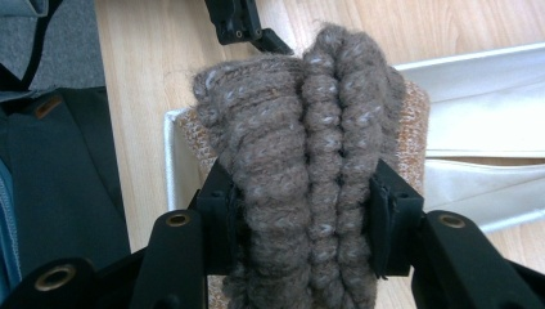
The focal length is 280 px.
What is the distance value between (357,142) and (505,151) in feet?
0.895

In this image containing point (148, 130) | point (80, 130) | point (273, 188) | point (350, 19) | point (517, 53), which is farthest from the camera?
point (80, 130)

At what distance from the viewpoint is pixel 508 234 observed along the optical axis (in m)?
0.267

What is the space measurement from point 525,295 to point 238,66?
0.271ft

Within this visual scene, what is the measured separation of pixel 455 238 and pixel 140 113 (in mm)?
253

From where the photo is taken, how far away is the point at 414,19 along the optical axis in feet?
0.964

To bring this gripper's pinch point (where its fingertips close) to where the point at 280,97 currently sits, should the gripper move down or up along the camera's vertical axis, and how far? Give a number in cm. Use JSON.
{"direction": "up", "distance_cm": 2.5}

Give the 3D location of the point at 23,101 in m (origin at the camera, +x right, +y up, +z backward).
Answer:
(-0.320, 0.070, -0.358)

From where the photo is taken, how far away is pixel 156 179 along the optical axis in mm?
243

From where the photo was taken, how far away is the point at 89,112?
1.129ft

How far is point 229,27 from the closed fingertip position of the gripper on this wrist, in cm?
15.6

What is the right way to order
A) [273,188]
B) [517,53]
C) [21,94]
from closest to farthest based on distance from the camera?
[273,188]
[517,53]
[21,94]

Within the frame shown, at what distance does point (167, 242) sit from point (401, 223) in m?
0.059

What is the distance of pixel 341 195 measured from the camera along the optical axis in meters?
0.084

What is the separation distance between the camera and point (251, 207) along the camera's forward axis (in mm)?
78

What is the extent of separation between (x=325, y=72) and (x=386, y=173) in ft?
0.119

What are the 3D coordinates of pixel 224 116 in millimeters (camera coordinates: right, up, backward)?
(-14, 12, -83)

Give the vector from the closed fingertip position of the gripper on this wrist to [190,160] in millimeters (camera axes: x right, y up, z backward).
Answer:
(-65, 5, -83)

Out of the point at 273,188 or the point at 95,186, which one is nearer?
the point at 273,188

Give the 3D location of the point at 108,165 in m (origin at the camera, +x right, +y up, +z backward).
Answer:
(-0.184, -0.012, -0.313)

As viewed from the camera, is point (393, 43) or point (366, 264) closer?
point (366, 264)

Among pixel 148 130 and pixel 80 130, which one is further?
pixel 80 130

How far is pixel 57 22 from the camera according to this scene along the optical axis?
0.867 metres

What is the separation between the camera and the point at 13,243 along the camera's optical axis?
247mm

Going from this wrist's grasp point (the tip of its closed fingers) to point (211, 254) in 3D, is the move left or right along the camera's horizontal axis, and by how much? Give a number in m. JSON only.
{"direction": "left", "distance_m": 0.025}

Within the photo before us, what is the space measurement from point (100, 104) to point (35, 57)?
0.135m

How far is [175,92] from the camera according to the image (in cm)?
25.7
